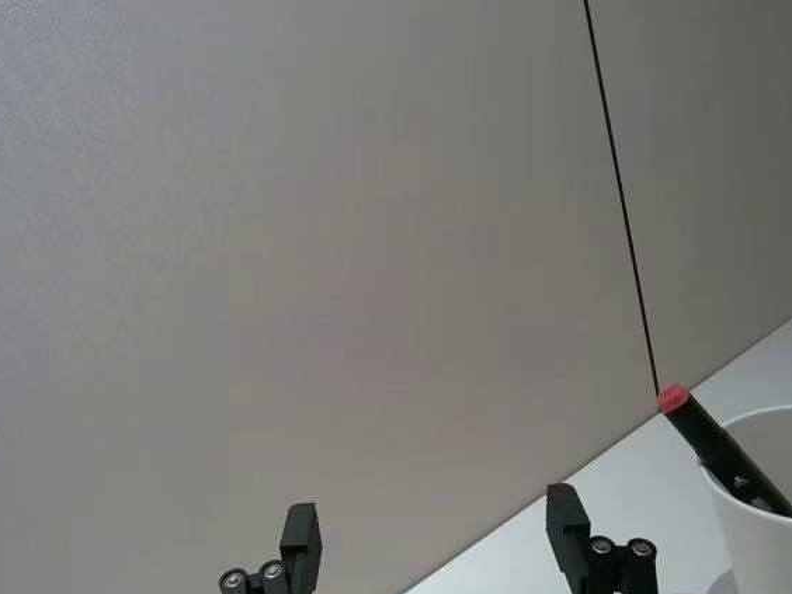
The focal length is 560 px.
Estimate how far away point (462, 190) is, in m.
0.374
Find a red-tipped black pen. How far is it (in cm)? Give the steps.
Position in the image: (722, 455)
Endpoints: (710, 473), (740, 447)
Size in the image = √((740 − 710)² + (473 − 447)²) = 40 px
Real size ≈ 1.7 cm
Distance = focal length × real size ÷ size in the image = 560 × 1.7 ÷ 40 = 23.8 cm
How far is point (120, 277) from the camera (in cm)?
27.8
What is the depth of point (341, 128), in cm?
32.8
